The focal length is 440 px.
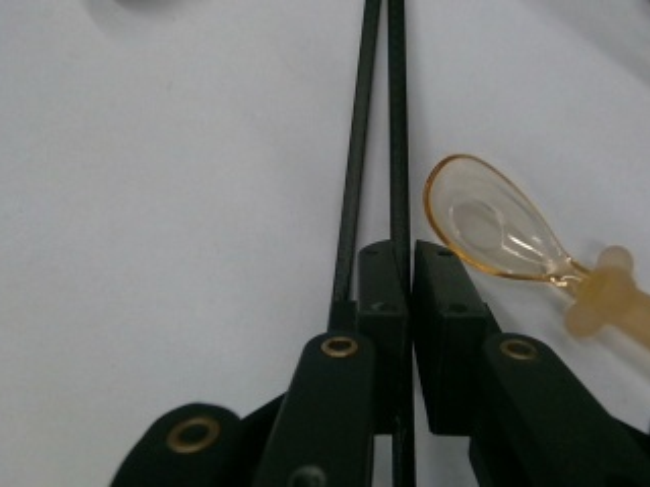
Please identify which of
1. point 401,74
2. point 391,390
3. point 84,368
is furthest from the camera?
point 401,74

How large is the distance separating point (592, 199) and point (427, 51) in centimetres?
7.4

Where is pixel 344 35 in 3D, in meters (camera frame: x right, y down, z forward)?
(0.007, -0.074, 0.156)

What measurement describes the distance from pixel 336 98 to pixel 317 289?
2.57 inches

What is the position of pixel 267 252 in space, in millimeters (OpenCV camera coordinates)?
(-16, 3, 127)

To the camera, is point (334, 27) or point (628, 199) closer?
point (628, 199)

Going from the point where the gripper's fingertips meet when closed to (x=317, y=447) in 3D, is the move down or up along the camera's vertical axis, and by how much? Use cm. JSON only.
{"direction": "down", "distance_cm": 1.6}

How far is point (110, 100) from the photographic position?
0.501 ft

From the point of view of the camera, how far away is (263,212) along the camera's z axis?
13.2 centimetres

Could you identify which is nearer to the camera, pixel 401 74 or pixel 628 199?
pixel 628 199

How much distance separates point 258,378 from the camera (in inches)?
4.50

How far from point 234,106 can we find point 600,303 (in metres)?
0.12

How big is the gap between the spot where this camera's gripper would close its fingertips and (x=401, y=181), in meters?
0.03

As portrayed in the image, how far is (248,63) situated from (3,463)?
13.3 centimetres

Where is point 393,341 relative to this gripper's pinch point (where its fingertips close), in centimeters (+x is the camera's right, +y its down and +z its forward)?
(-0.6, 1.0, -3.8)

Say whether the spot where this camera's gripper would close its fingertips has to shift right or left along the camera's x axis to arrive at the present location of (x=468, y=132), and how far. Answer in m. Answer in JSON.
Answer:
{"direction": "right", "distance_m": 0.028}

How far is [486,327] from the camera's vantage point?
0.07 meters

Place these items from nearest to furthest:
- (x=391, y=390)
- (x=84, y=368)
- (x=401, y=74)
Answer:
(x=391, y=390) < (x=84, y=368) < (x=401, y=74)

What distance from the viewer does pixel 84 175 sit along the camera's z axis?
142mm

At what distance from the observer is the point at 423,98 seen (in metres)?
0.14

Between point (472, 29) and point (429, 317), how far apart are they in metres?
0.12

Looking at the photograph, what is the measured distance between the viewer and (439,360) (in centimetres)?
7.2

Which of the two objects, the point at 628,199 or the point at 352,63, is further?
the point at 352,63

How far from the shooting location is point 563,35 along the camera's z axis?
150 mm

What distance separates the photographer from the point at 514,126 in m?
0.14

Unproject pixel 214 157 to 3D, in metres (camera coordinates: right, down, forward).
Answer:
(-0.034, -0.027, 0.141)

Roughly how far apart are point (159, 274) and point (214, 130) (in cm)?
4.9
